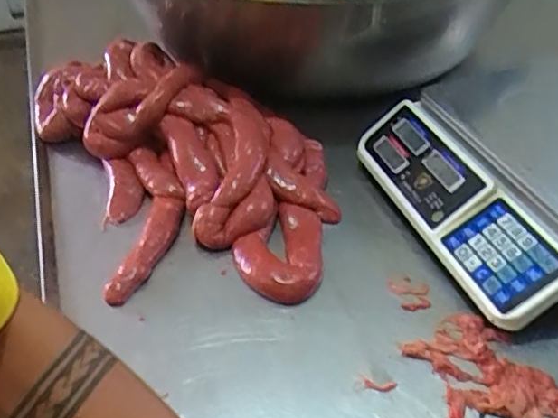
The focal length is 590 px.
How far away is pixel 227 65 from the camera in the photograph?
95.5 centimetres

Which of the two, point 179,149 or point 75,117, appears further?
point 75,117

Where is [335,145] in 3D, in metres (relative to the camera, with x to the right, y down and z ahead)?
(0.081, -0.092, 0.849)

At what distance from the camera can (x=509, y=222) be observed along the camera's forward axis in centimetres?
59.8

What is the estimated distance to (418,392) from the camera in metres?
0.531

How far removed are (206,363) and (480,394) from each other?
0.831 ft

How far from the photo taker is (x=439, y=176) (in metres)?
0.671

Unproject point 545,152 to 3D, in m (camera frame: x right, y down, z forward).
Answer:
(0.459, -0.098, 1.010)

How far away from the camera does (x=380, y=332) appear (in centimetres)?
58.2

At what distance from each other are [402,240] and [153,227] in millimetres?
289

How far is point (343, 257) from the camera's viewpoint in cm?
67.2

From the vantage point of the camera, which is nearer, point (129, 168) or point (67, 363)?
point (67, 363)

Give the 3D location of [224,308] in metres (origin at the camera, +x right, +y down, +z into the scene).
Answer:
(-0.057, 0.104, 0.612)

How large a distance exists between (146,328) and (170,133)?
0.262m

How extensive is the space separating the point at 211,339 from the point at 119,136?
319 millimetres

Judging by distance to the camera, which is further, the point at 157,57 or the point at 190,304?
the point at 157,57

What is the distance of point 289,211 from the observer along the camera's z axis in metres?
0.697

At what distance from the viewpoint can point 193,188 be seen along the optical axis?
2.300 ft

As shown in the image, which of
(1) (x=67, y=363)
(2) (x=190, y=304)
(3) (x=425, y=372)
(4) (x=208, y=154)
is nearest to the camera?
(1) (x=67, y=363)

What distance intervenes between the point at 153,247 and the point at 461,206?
1.127 ft

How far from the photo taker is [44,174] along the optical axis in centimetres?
75.8

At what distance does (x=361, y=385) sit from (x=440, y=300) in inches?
5.35

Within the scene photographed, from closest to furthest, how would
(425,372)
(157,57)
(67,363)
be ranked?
(67,363) → (425,372) → (157,57)
